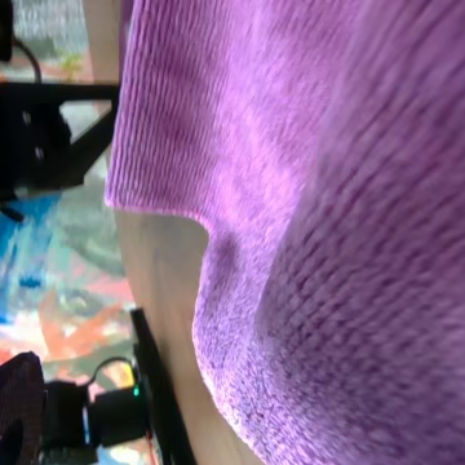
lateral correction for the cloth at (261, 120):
Right.
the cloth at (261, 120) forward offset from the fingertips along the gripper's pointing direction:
4.9 cm.
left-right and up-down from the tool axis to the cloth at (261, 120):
Right: 2.0 cm / up: 5.0 cm.
